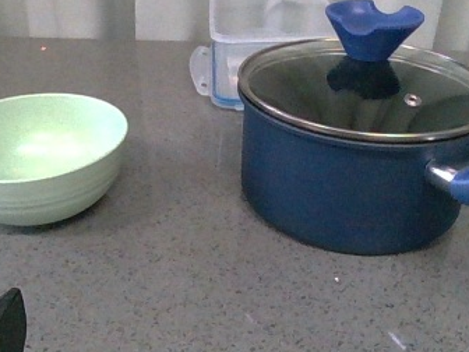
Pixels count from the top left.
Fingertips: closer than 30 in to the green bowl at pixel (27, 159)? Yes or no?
Yes.

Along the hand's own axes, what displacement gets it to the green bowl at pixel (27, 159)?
5.5 in to the left / 5.2 in down / 11.9 in forward.

